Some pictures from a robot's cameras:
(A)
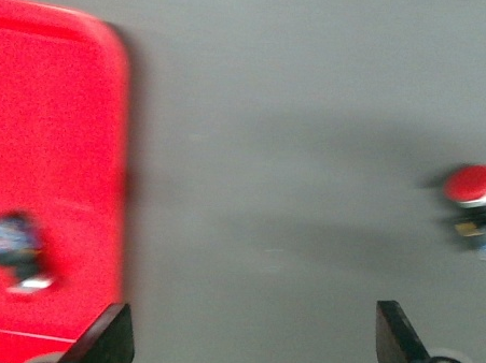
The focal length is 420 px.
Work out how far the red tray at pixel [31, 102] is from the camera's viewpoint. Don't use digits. thirty-four centimetres
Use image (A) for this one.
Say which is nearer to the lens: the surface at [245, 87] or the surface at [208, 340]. the surface at [245, 87]
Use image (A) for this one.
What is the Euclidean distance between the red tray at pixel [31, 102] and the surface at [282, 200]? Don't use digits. twenty-one centimetres
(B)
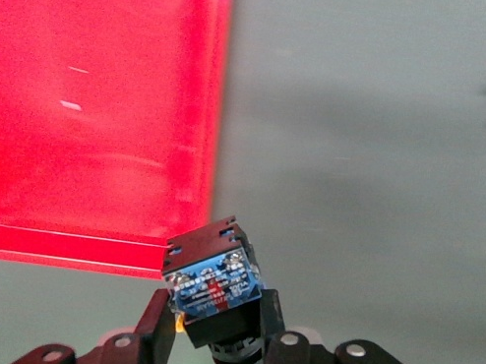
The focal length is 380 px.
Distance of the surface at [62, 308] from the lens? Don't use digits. forty-eight centimetres
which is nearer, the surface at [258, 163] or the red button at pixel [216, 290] the red button at pixel [216, 290]
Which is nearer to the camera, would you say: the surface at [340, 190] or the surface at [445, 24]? the surface at [445, 24]
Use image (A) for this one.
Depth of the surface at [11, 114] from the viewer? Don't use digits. thirty-five centimetres
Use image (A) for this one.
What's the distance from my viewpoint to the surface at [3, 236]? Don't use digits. thirty-six centimetres
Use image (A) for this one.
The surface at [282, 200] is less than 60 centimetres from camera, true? yes
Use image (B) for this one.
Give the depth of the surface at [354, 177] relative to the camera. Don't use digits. thirty-nine centimetres
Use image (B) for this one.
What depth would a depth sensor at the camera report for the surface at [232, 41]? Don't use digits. thirty-three centimetres
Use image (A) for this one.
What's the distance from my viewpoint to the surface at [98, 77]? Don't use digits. thirty-three centimetres
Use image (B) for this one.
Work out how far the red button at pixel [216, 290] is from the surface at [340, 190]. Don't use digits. twenty-seven centimetres
